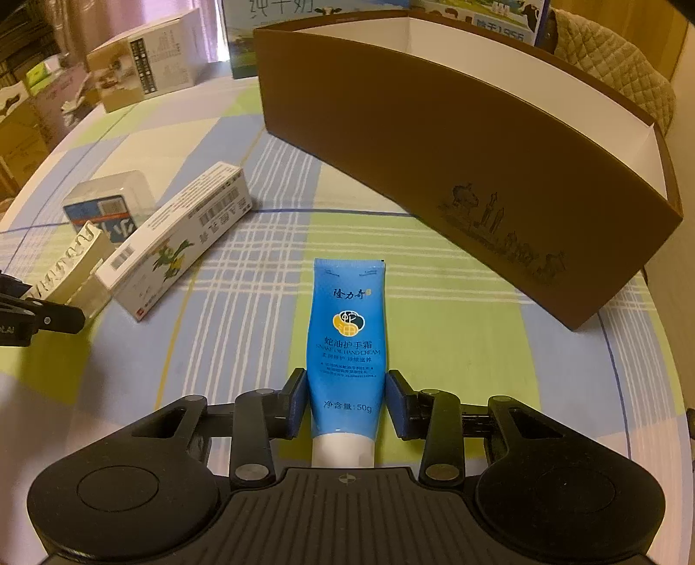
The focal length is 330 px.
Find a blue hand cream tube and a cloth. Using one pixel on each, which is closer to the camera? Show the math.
Blue hand cream tube: at (346, 344), depth: about 15.1 cm
Cloth: at (228, 332), depth: about 18.8 cm
Depths: 15.1 < 18.8
Closer: blue hand cream tube
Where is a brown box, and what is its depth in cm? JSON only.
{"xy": [539, 169], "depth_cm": 13.9}
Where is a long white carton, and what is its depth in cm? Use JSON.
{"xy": [163, 248], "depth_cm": 18.5}
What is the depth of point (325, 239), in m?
0.228
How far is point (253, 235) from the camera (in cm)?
23.1
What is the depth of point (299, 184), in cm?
26.1
